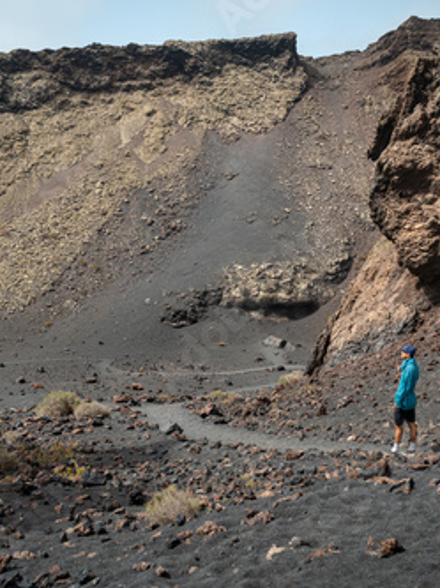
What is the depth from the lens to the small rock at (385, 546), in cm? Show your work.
Opposite edges: (366, 547), (404, 548)
Real span parallel to the image plane ≈ 28.2 cm
Apparent span = sqrt((404 - 366)^2 + (548 - 547)^2) = 38 px
Focal length ≈ 540 px
Depth = focal length * real span / apparent span = 540 * 28.2 / 38 = 400.7 cm
